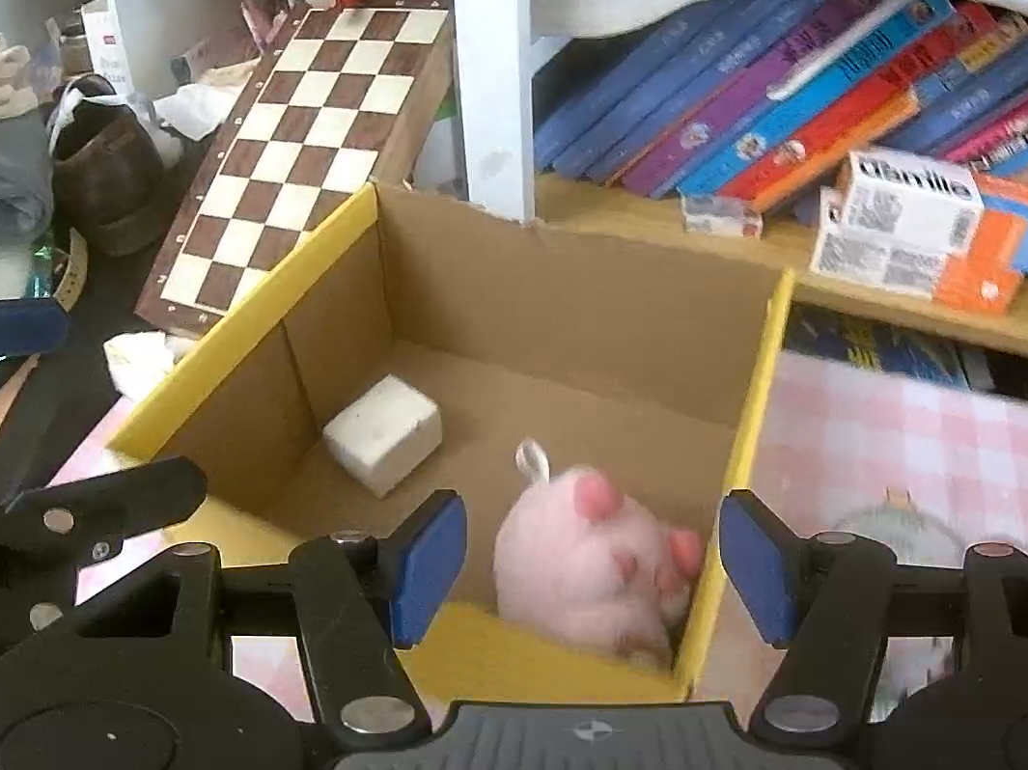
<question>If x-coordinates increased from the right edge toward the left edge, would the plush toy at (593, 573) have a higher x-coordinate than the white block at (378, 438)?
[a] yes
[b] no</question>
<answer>b</answer>
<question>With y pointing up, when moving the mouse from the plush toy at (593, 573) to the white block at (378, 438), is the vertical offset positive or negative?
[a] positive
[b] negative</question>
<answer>a</answer>
